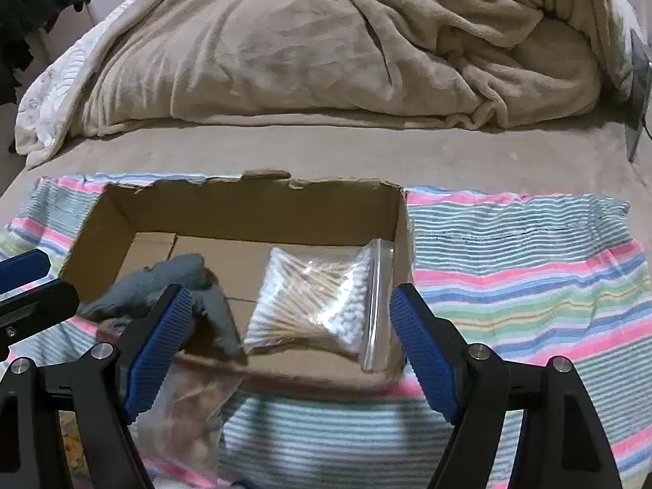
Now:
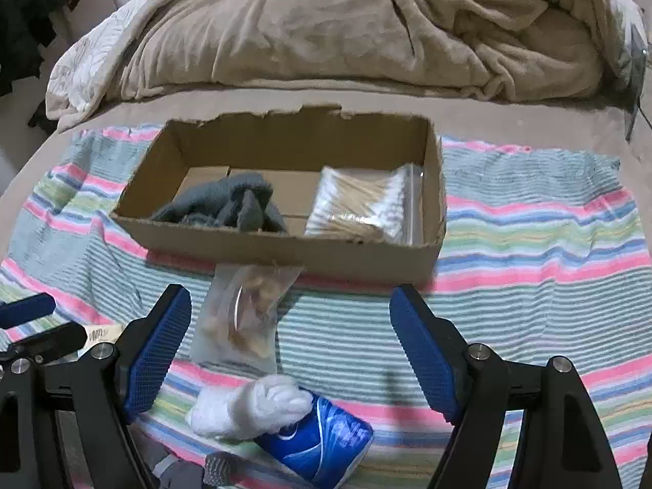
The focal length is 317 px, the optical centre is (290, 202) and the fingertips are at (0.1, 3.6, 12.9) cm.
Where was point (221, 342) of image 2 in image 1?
[158, 446]
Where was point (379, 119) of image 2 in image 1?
[338, 188]
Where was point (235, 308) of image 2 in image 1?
[171, 417]
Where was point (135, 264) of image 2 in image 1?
[85, 341]
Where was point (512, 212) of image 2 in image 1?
[503, 283]
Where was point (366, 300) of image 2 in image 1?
[321, 407]
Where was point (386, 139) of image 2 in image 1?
[348, 210]
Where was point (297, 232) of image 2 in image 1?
[241, 330]
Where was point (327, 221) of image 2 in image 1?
[272, 321]
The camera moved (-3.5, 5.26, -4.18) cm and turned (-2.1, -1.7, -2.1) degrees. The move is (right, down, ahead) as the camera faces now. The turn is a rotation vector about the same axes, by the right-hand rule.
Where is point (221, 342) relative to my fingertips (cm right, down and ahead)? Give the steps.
In image 1: (158, 446)
Lens distortion: too large to triangulate
Depth ≈ 18.5 cm
Right of the camera ≈ -4.4 cm
Down from the camera ≈ 8.9 cm
From the fingertips = (right, down, depth) - fingertips = (-4.4, 8.9, 18.5) - (0.1, 3.6, 12.9) = (-4.5, 5.3, 5.6) cm
Between the fingers? no
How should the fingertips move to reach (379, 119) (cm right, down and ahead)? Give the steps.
In image 1: (338, 188)
Lens distortion: too large to triangulate
Depth ≈ 24.5 cm
Right of the camera ≈ 7.3 cm
Down from the camera ≈ -6.8 cm
From the fingertips = (right, down, depth) - fingertips = (7.3, -6.8, 24.5) - (0.1, 3.6, 12.9) = (7.2, -10.4, 11.6) cm
Between the fingers? no
